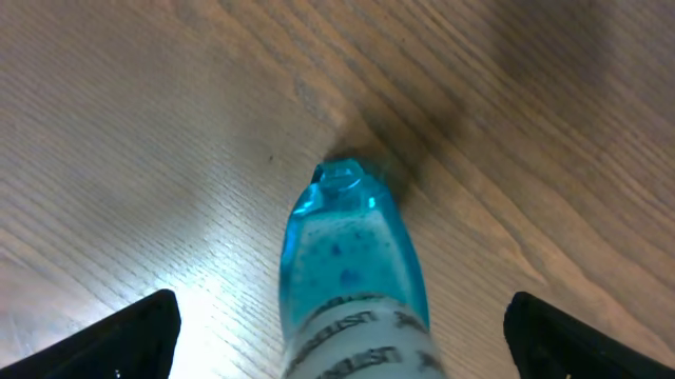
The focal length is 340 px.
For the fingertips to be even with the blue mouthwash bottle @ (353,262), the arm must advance 42 millimeters.
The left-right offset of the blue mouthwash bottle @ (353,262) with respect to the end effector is 6 millimeters to the right.
